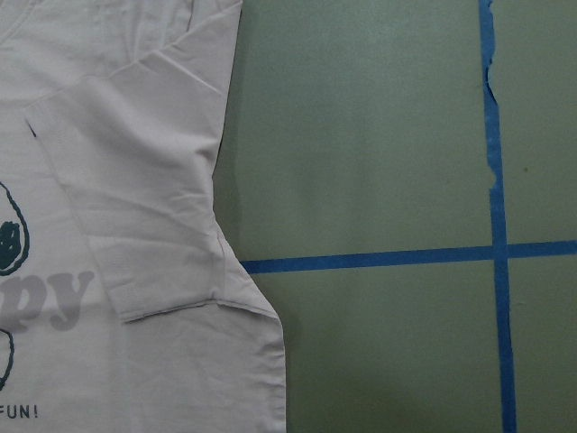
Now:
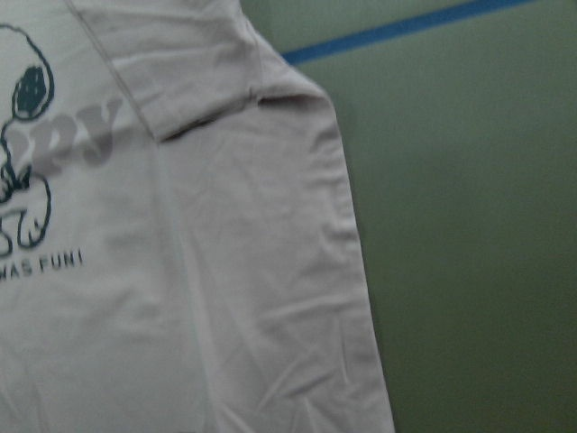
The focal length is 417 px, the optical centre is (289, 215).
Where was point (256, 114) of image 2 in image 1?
[215, 312]
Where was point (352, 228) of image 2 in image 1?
[282, 429]
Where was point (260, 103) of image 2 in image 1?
[219, 305]
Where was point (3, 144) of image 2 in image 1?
out of view
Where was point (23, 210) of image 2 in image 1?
out of view
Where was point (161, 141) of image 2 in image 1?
[125, 322]
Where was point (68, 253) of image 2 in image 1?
[24, 406]
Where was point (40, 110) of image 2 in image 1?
[12, 266]
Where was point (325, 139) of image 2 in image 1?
[272, 348]
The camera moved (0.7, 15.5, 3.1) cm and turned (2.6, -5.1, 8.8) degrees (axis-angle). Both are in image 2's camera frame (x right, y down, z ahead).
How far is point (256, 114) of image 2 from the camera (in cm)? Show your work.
In image 1: (215, 312)
Lens distortion: small
With the camera's turn undone = (215, 312) rotated by (-2.6, 5.1, -8.8) degrees = (269, 338)
Shift in y = 338 - 114 = 224 px
Pixels from centre = 338 - 215 = 123 px
Depth = (focal length * move down - pixels from centre * move ahead) / shift = (417 * 15.5 - 123 * 3.1) / 224 = (6463.5 - 381.3) / 224 = 6082.2 / 224 = 27.2 cm
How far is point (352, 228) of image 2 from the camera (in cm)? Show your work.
In image 1: (282, 429)
Lens distortion: small
With the camera's turn undone = (282, 429) rotated by (-2.6, 5.1, -8.8) degrees = (355, 450)
Shift in y = 450 - 228 = 222 px
Pixels from centre = 450 - 215 = 235 px
Depth = (focal length * move down - pixels from centre * move ahead) / shift = (417 * 15.5 - 235 * 3.1) / 222 = (6463.5 - 728.5) / 222 = 5735 / 222 = 25.8 cm
